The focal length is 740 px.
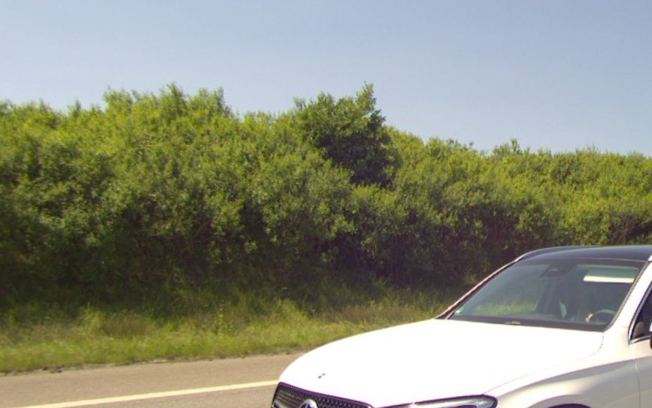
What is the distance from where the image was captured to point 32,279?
1963 cm

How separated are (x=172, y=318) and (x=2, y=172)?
5.29 meters

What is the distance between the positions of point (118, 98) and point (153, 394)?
2042cm

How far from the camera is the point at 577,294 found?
5893 millimetres

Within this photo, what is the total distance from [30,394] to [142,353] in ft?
11.9

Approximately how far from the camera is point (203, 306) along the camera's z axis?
67.4ft

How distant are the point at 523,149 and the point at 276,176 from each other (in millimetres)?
23184

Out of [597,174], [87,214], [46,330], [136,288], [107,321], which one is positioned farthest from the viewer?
[597,174]

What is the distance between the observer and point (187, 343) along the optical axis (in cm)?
1353

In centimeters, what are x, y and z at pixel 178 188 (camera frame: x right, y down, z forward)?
(-394, -37, 2148)

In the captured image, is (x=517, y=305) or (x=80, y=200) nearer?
(x=517, y=305)

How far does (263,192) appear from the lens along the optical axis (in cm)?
2272

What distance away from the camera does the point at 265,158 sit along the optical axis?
2721 centimetres

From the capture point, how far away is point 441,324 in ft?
16.4

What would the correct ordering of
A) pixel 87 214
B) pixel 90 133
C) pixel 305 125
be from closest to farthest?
1. pixel 87 214
2. pixel 90 133
3. pixel 305 125

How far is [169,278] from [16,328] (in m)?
5.14

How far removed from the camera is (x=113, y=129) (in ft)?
79.0

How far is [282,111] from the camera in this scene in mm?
28977

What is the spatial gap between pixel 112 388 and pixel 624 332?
280 inches

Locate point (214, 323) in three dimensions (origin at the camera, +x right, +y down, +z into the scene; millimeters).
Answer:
(-2407, 2589, 17084)

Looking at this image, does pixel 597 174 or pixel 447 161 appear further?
pixel 597 174

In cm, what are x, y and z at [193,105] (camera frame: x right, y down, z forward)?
(-482, -354, 2987)

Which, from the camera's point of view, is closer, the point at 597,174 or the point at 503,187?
the point at 503,187
